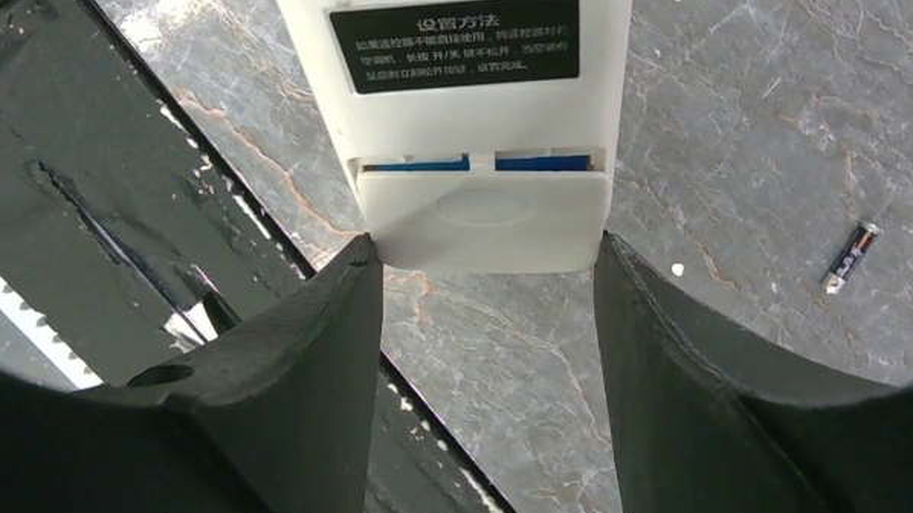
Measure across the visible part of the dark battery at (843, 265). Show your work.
True size ≈ 4.2 cm
Opposite edges: (826, 292), (871, 225)
Apparent size = √((871 - 826)² + (292 - 225)²) = 81 px
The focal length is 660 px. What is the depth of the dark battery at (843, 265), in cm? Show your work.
Distance = focal length · true size / apparent size = 660 · 4.2 / 81 = 34.2 cm
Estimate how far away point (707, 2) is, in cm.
31.1
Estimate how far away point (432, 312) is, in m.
0.337
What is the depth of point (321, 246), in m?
0.324
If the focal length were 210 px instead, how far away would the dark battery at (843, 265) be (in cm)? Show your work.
Distance = focal length · true size / apparent size = 210 · 4.2 / 81 = 10.9 cm
